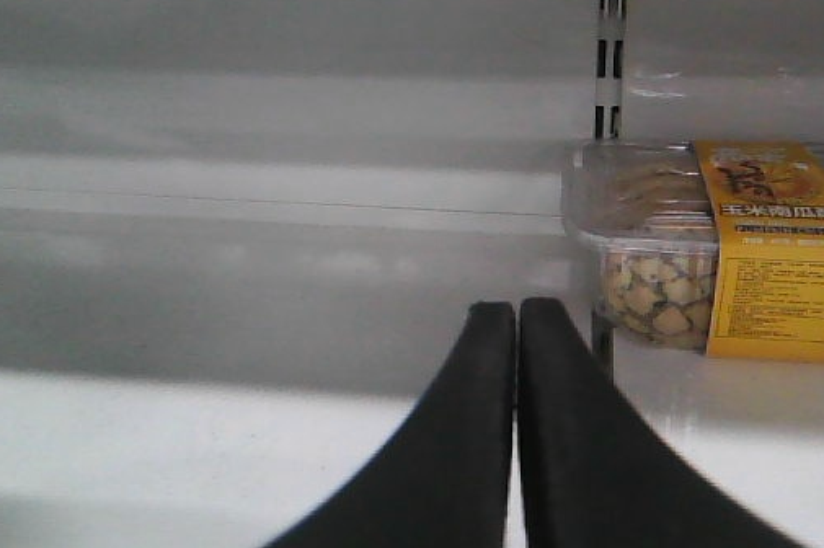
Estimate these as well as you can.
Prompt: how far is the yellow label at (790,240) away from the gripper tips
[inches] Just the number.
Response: 13.3

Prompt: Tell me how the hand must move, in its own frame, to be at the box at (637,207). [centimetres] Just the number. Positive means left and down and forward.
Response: (-7.8, 12.7, 32.9)

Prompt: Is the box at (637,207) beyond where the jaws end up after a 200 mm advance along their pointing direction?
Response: Yes

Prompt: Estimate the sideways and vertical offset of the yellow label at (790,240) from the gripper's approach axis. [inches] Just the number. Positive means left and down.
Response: (-5.9, 4.8)

